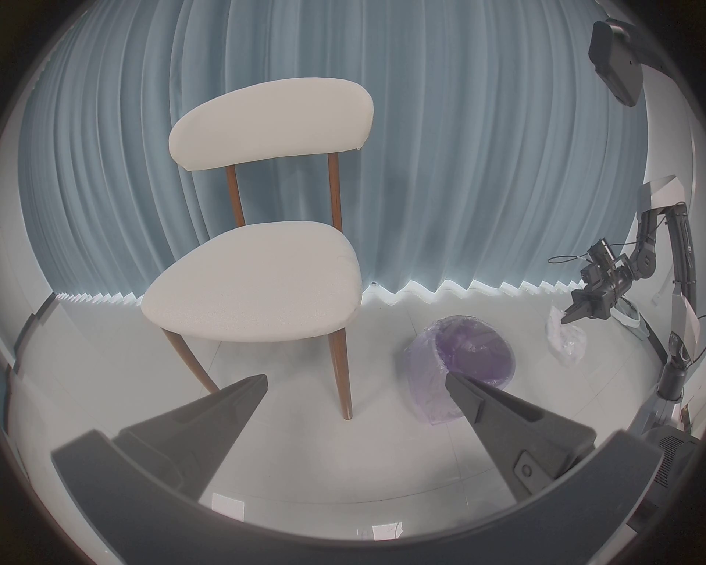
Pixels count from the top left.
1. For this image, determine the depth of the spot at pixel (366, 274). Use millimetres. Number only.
883
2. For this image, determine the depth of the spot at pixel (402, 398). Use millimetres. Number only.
559
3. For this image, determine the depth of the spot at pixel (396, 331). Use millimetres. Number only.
788
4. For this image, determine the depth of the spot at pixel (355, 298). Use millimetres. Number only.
303
